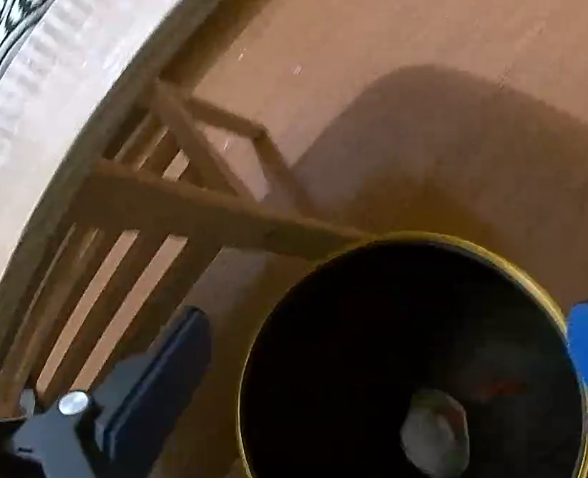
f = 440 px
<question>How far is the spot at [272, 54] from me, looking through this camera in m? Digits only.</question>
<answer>0.927</answer>
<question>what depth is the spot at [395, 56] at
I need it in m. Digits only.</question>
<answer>0.720</answer>
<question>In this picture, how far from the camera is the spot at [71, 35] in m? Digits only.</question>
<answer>0.316</answer>
